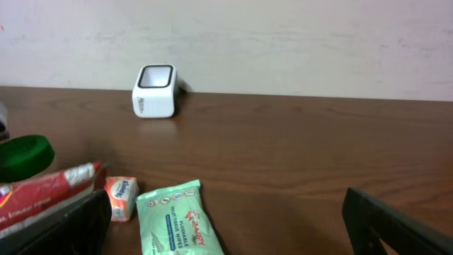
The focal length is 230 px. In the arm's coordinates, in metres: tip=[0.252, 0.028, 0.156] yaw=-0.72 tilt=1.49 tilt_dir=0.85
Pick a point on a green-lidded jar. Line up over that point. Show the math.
Green-lidded jar: at (27, 154)
Where the gripper would land: below the image
Gap right in the image ≈ -0.238 m
Gap up in the image ≈ 0.149 m
Image right, in the arm's axes = (cos(yaw), sin(yaw)) = (cos(-0.72), sin(-0.72)) = (0.752, -0.659)
Image up, in the arm's axes = (-sin(yaw), cos(yaw)) = (0.659, 0.752)
Move = gap right × image right + gap up × image up = -0.238 × (0.752, -0.659) + 0.149 × (0.659, 0.752) = (-0.081, 0.269) m
New position = tip + move = (0.252, 0.028) + (-0.081, 0.269) = (0.171, 0.297) m
Distance to move = √((-0.081)² + 0.269²) = 0.281 m
Lined up already (within 0.02 m)? 0.281 ≥ 0.02, so no
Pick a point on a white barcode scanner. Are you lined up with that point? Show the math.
White barcode scanner: at (154, 92)
Where the gripper would land: below the image
Gap right in the image ≈ -0.152 m
Gap up in the image ≈ 0.383 m
Image right, in the arm's axes = (cos(yaw), sin(yaw)) = (cos(-0.72), sin(-0.72)) = (0.752, -0.659)
Image up, in the arm's axes = (-sin(yaw), cos(yaw)) = (0.659, 0.752)
Move = gap right × image right + gap up × image up = -0.152 × (0.752, -0.659) + 0.383 × (0.659, 0.752) = (0.138, 0.388) m
New position = tip + move = (0.252, 0.028) + (0.138, 0.388) = (0.390, 0.416) m
Distance to move = √(0.138² + 0.388²) = 0.412 m
Lined up (within 0.02 m)? 0.412 ≥ 0.02, so no
